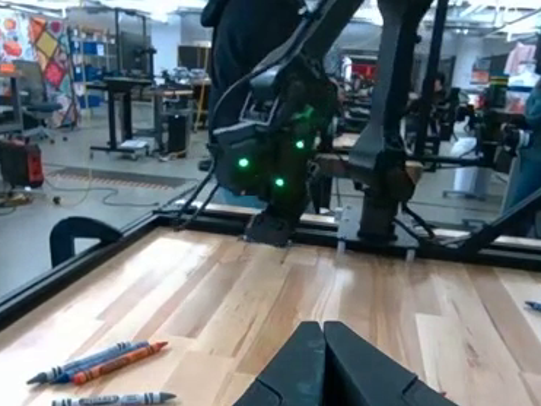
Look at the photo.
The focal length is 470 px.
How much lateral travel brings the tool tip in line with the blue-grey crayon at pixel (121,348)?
left: 0.160 meters

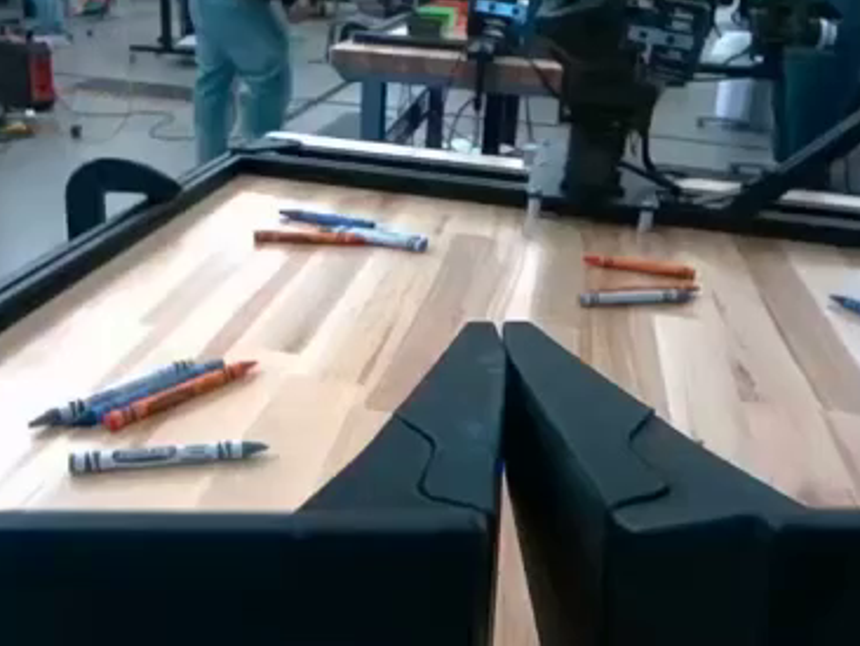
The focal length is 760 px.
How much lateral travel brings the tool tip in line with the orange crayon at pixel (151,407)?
left: 0.163 meters

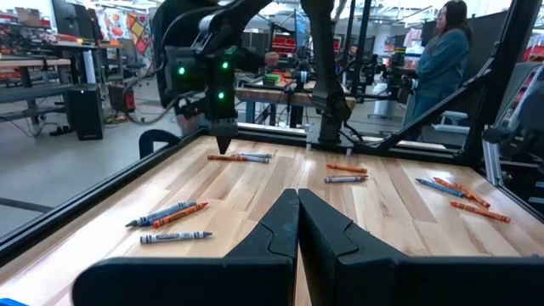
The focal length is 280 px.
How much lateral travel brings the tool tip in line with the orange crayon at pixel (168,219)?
left: 0.166 meters

